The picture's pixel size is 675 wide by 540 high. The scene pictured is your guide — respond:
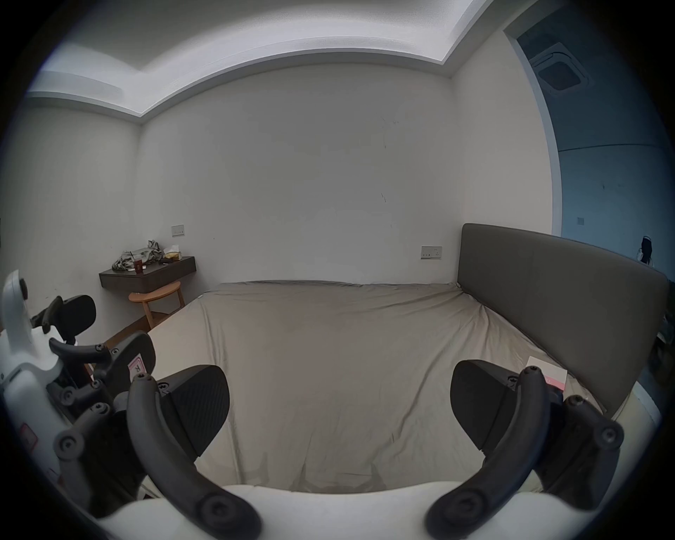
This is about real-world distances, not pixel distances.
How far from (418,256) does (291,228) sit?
99.2cm

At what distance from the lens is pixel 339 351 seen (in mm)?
751

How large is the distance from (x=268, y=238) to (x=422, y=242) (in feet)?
3.88

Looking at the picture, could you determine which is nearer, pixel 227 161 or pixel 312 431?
pixel 312 431

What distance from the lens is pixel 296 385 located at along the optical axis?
574 millimetres

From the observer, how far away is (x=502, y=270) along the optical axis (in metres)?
0.90

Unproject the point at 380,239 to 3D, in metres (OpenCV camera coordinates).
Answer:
(0.317, -0.229, 1.444)

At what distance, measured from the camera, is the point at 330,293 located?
1349 millimetres

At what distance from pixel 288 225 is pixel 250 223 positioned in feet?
1.01

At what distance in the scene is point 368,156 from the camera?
4.215ft

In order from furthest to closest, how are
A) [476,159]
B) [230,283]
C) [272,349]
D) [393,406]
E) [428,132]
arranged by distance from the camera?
[230,283] > [428,132] > [476,159] > [272,349] > [393,406]

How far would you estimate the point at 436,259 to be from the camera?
1.47 metres

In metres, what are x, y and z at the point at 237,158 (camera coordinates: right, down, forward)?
(-0.790, -0.889, 1.293)

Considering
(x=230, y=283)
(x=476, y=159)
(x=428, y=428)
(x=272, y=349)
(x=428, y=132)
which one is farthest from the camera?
(x=230, y=283)

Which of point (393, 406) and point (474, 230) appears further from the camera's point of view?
point (474, 230)

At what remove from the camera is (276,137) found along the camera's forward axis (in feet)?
4.11

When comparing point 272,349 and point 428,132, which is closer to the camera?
point 272,349

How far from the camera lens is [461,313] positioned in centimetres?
100.0

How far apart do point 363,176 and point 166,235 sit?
188.9cm

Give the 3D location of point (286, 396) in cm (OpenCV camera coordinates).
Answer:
(-15.7, 38.7, 52.8)

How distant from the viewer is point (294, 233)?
1447 millimetres

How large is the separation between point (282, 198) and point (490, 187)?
147.5cm

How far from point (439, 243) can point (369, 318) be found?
0.89 meters
